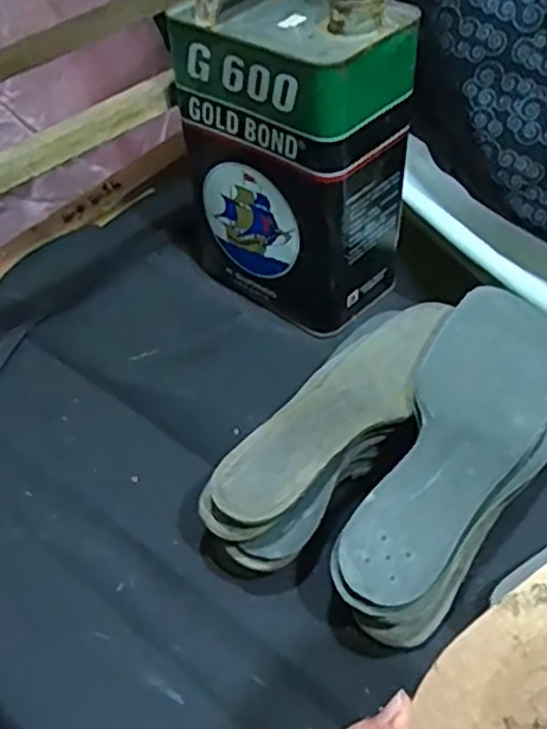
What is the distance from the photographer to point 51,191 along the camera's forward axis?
3.444 ft

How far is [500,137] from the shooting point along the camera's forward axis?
0.70 m

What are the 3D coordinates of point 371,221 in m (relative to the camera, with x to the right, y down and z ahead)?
(0.076, -0.112, 0.571)

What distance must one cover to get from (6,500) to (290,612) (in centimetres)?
22.5

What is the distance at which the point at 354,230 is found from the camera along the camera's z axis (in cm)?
55.7

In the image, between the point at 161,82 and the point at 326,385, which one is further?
the point at 161,82

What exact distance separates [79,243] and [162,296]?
12.5cm

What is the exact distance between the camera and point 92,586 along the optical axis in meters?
0.48

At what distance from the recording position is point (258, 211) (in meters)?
0.58

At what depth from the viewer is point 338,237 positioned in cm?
54.7

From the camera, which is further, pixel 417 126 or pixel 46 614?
pixel 417 126

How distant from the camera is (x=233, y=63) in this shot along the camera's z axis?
497mm

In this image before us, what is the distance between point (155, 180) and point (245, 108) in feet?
0.97

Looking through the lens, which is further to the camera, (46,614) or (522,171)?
(522,171)

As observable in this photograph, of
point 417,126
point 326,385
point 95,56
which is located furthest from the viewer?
point 95,56

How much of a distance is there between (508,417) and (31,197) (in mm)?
804

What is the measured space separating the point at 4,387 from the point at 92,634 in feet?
0.81

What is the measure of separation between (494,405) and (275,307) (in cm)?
22.0

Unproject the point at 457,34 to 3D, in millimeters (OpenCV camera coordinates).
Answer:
(165, -297, 660)

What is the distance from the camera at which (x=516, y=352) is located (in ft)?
1.67

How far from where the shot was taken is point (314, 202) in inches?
21.05

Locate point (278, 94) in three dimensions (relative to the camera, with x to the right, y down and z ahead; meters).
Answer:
(0.003, -0.181, 0.483)

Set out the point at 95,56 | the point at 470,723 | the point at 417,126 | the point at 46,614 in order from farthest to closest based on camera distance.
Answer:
1. the point at 95,56
2. the point at 417,126
3. the point at 46,614
4. the point at 470,723
